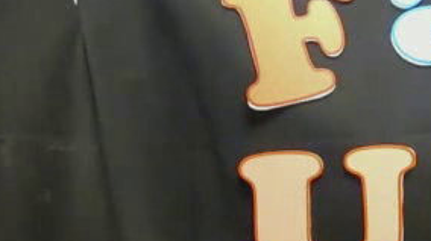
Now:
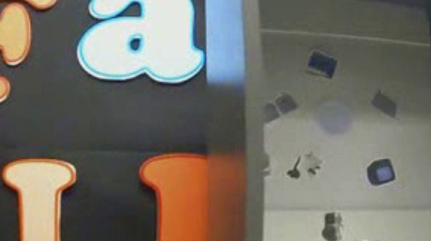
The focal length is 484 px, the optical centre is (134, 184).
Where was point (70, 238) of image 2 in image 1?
[412, 219]
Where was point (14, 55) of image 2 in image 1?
[332, 47]
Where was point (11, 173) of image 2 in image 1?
[352, 160]
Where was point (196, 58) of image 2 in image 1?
out of view
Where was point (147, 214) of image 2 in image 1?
out of view
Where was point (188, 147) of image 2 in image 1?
out of view
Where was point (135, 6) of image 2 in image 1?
out of view
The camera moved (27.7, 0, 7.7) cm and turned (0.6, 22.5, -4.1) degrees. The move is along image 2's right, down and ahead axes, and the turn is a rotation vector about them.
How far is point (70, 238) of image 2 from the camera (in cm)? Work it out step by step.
In image 1: (412, 219)
Lens distortion: too large to triangulate
Depth ≈ 85.9 cm
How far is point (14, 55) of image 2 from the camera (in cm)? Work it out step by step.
In image 1: (332, 47)
Lens distortion: too large to triangulate
Depth ≈ 88.6 cm
